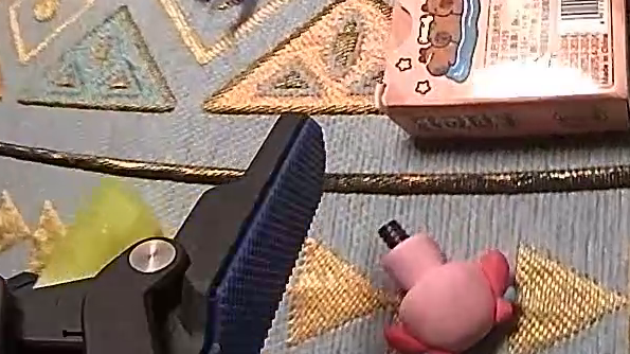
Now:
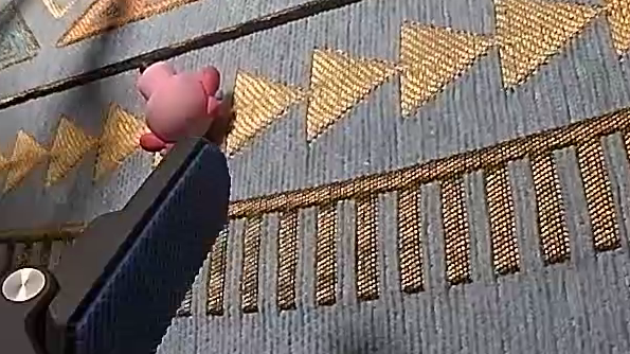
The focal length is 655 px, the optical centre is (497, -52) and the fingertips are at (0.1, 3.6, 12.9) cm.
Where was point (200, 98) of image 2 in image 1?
[486, 299]
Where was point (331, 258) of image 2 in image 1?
out of view
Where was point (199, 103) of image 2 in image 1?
[484, 306]
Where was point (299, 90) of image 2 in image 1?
[616, 294]
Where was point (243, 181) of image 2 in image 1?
out of view
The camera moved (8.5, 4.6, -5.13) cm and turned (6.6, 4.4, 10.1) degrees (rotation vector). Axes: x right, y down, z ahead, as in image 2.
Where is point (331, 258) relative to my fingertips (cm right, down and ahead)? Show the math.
In image 1: out of view, so can't triangulate
Depth by eye: about 13.7 cm
Right of the camera: about -3.9 cm
Down from the camera: about 7.2 cm
From the fingertips = (right, down, depth) - fingertips = (-3.9, 7.2, 13.7) - (0.1, 3.6, 12.9) = (-4.0, 3.6, 0.8) cm
Would the fingertips close on that exact spot? no
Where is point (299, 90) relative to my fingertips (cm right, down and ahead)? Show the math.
In image 1: (616, 294)
Lens distortion: too large to triangulate
Depth by eye: about 17.1 cm
Right of the camera: about -5.4 cm
Down from the camera: about 3.9 cm
From the fingertips = (right, down, depth) - fingertips = (-5.4, 3.9, 17.1) - (0.1, 3.6, 12.9) = (-5.5, 0.3, 4.2) cm
Would the fingertips close on that exact spot? no
